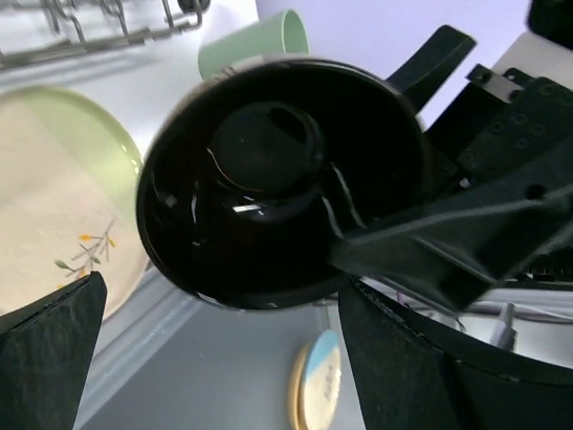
- Suppose the mint cup is slid to the right in the camera's view while the gripper stays still. Relative to the gripper, is the mint cup moving toward it or away from it?
- away from it
- A gripper heading camera-right to come level with the mint cup halts here. Which error is this, stopped short or overshot?
- stopped short
